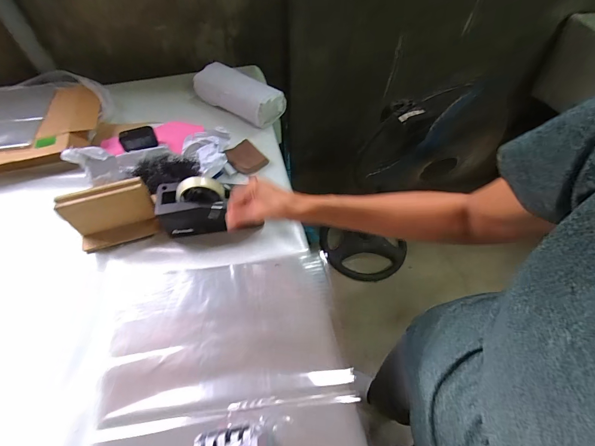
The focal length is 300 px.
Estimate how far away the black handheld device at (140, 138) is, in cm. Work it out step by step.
Edges: (119, 142), (156, 135)
Physical span ~ 9.6 cm
Apparent span = sqrt((156 - 119)**2 + (142 - 135)**2) = 38 px
Depth = focal length * physical span / apparent span = 300 * 9.6 / 38 = 75.8 cm
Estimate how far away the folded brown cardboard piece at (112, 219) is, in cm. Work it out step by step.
Edges: (61, 218), (151, 196)
Physical span ~ 18.4 cm
Apparent span = sqrt((151 - 61)**2 + (218 - 196)**2) = 93 px
Depth = focal length * physical span / apparent span = 300 * 18.4 / 93 = 59.4 cm
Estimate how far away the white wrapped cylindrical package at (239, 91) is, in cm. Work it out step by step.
Edges: (196, 73), (282, 114)
Physical span ~ 27.2 cm
Apparent span = sqrt((282 - 196)**2 + (114 - 73)**2) = 95 px
Depth = focal length * physical span / apparent span = 300 * 27.2 / 95 = 85.9 cm
